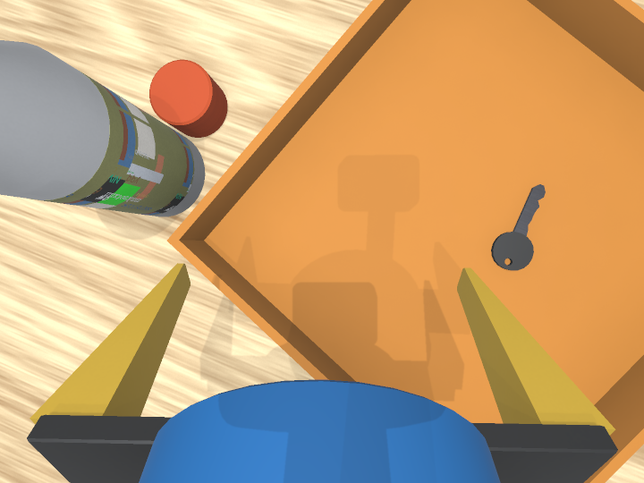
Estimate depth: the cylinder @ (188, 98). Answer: 19.8 centimetres
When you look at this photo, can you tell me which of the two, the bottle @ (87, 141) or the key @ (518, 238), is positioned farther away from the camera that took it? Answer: the key
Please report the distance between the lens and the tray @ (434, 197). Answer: 20.8 centimetres
